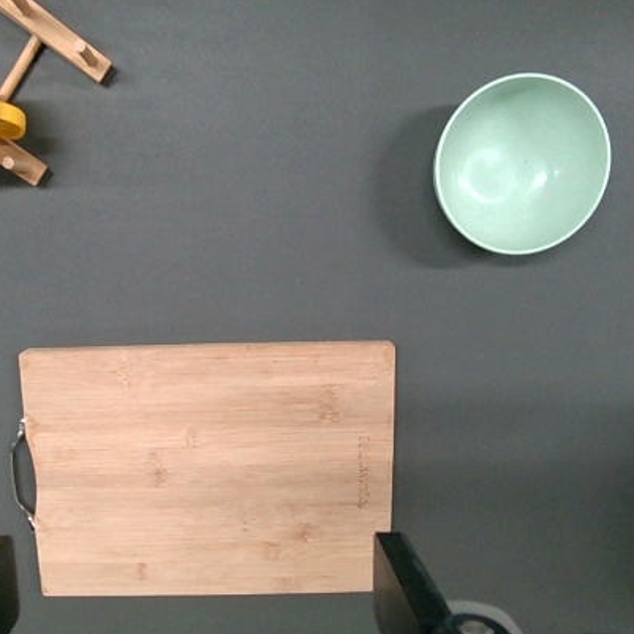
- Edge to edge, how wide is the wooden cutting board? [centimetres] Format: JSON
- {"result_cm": 32.4}
